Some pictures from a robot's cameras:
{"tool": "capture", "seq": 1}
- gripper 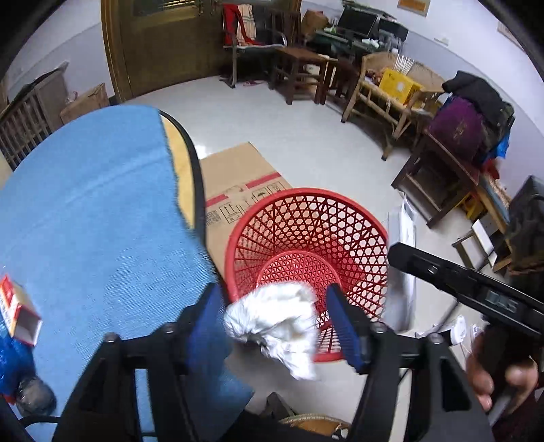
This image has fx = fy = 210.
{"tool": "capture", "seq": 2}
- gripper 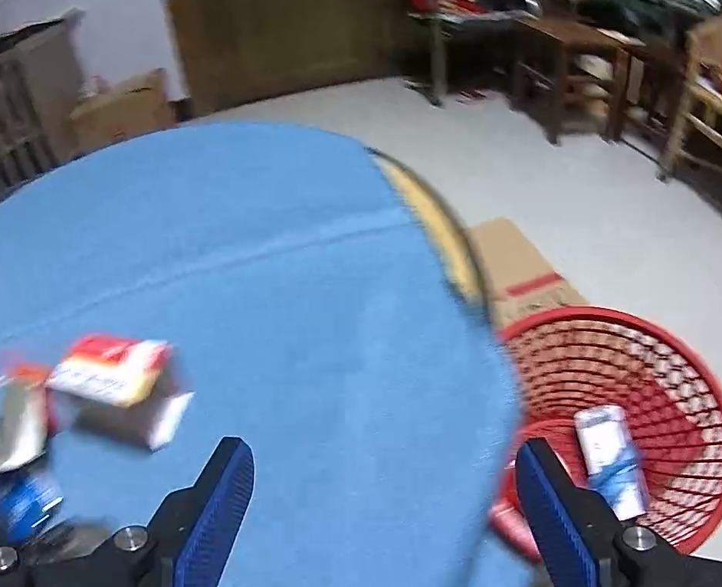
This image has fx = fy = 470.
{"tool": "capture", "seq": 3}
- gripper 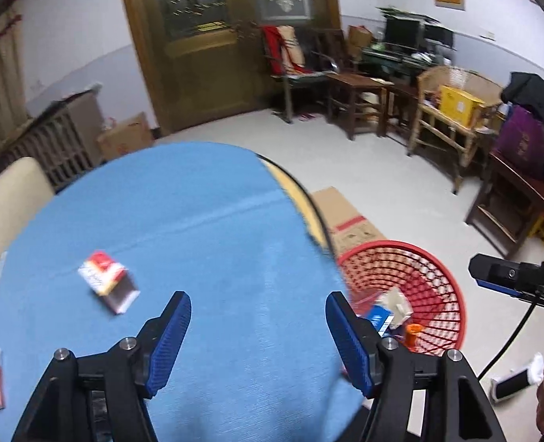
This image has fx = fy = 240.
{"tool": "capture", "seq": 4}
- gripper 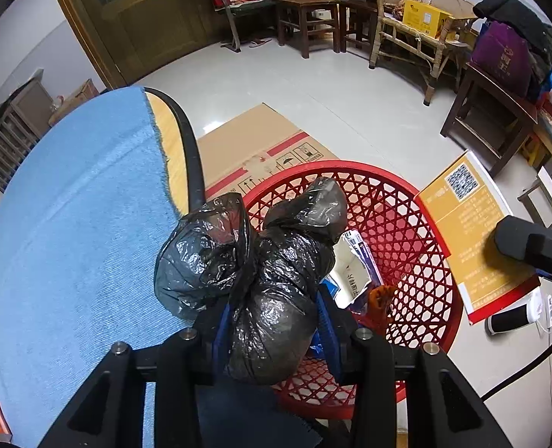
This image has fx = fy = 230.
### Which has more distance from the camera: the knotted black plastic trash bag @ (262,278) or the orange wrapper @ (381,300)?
the orange wrapper

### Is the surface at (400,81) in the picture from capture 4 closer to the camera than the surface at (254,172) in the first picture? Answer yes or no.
no

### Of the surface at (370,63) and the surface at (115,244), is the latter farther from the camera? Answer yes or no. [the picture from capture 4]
no

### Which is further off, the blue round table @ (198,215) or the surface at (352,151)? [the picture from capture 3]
the surface at (352,151)

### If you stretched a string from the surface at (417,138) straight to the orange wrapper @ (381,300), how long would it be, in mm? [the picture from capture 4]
1136 mm

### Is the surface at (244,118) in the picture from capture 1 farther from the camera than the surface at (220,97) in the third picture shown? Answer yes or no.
no

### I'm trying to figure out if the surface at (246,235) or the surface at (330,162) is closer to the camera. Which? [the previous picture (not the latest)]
the surface at (246,235)

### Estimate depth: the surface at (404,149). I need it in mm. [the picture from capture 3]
1716 mm

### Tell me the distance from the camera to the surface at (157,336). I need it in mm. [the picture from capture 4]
145 mm

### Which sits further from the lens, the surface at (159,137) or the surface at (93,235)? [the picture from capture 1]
the surface at (159,137)

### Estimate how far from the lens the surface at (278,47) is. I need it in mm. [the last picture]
1605 mm

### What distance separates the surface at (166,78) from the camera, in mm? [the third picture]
2073 mm

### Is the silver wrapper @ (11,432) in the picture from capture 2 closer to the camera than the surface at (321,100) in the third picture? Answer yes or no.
yes

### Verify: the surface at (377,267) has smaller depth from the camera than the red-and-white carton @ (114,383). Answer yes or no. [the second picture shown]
no

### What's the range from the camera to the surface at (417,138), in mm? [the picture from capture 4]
1000 mm

